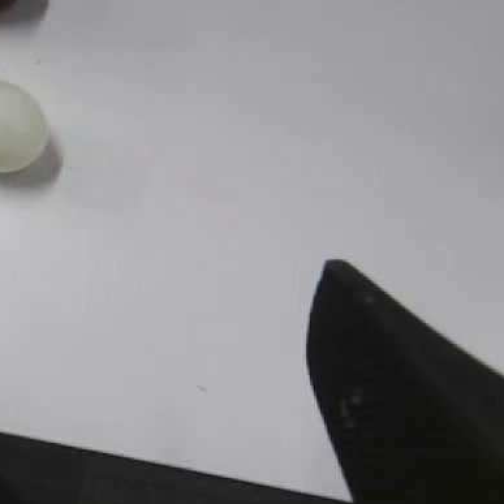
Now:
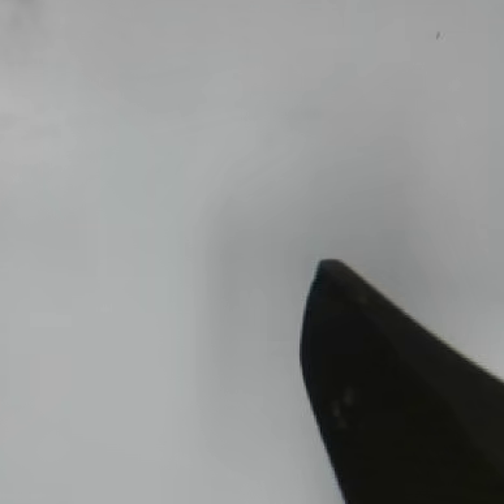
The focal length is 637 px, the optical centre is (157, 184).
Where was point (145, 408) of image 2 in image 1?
[246, 227]
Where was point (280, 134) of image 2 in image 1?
out of view
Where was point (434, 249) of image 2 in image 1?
out of view
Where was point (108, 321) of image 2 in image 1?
[221, 134]
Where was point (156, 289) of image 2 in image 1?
[276, 114]
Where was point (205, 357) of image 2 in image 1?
[319, 188]
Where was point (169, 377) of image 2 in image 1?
[278, 201]
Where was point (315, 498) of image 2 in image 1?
hidden
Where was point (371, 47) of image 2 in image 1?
out of view
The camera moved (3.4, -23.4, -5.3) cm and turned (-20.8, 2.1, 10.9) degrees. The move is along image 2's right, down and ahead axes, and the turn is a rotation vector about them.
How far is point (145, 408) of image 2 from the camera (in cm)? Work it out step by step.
Match in image 1: (246, 227)
Lens distortion: small
With the camera's turn undone = (246, 227) rotated by (20.8, -2.1, -10.9) degrees = (210, -25)
Parallax in y = -25 − 408 = -433 px
Pixels from centre = -25 − 184 = -209 px
Depth = (focal length × move down − pixels from centre × move ahead) ÷ parallax = (637 × (-23.4) − (-209) × (-5.3)) ÷ (-433) = (-14905.8 − 1107.7) ÷ (-433) = -16013.5 ÷ (-433) = 37.0 cm
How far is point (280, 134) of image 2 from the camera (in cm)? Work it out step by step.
Match in image 1: out of view, so can't triangulate
Estimated depth ≈ 37.0 cm
